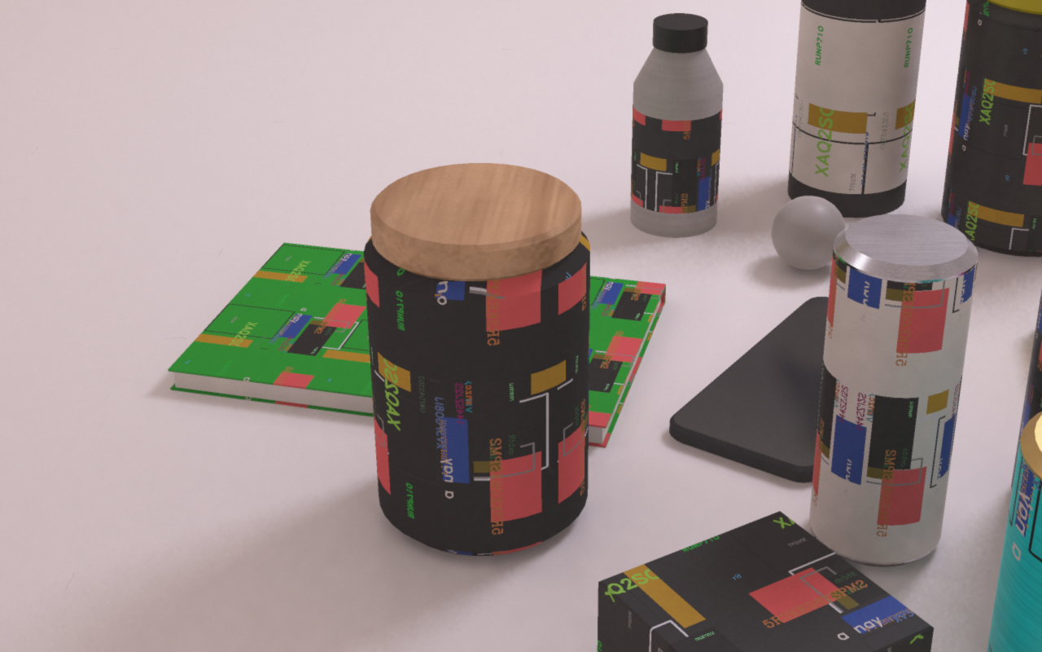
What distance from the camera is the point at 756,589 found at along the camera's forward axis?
0.58 meters

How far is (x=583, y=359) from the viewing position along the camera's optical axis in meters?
0.65

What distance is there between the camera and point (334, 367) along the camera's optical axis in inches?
30.66

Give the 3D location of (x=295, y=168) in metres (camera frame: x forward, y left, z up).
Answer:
(1.025, 0.141, 0.099)

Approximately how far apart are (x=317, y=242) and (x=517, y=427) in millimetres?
329

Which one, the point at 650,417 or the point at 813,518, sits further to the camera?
the point at 650,417

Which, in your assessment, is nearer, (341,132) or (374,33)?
(341,132)

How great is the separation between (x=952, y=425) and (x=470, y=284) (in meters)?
0.20

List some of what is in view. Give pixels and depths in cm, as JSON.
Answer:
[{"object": "can", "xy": [890, 386], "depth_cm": 61.2}, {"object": "ball", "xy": [807, 231], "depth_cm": 86.6}]

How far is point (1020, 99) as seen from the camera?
85.8cm

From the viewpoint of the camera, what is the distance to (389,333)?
0.63m

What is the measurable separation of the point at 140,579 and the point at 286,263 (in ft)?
0.87

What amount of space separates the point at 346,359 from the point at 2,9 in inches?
27.16

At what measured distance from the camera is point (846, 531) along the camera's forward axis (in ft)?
2.13

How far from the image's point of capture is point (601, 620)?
59.3 cm

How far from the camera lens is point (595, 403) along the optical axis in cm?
74.8

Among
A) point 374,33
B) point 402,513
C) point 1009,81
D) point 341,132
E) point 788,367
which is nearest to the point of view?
point 402,513

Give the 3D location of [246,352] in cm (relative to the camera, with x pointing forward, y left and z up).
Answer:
(79.3, 13.3, -1.3)
